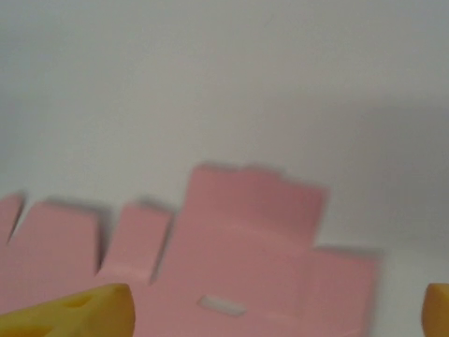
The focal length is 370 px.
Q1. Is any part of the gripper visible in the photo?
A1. Yes, its tips can be seen at the lower edges.

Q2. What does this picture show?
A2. A blurry close view of a flat pink piece with flaps and a small slot, lying on a plain pale grey surface, with yellow gripper tips at the lower edges.

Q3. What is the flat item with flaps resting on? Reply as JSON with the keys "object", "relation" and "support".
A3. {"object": "flat pink piece with flaps", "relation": "on", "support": "pale grey surface"}

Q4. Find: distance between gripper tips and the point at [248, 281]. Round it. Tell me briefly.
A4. I estimate 0.13 meters.

